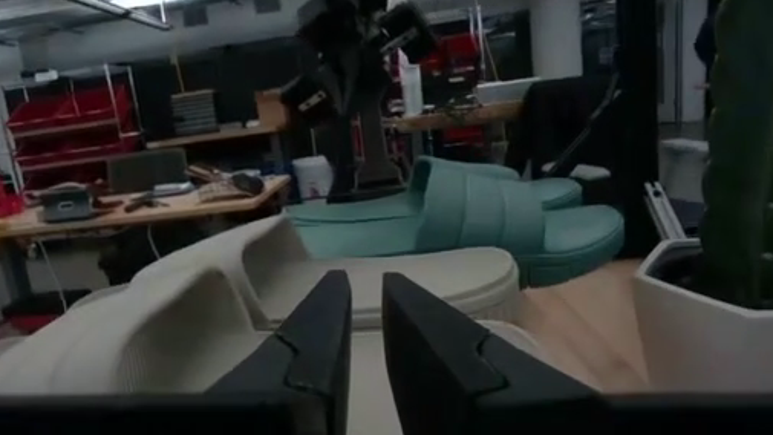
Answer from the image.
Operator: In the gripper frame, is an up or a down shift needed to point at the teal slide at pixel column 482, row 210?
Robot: down
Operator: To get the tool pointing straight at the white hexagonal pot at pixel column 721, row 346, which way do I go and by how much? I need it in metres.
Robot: 0.212 right; 0.108 down
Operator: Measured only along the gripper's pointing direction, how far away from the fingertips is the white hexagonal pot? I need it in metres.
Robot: 0.135
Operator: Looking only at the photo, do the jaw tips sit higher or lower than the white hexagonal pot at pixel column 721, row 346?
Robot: higher
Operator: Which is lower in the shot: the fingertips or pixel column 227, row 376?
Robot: pixel column 227, row 376
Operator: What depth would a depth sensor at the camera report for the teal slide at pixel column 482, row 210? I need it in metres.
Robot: 0.327
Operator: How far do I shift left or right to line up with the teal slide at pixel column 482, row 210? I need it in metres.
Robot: 0.096 right
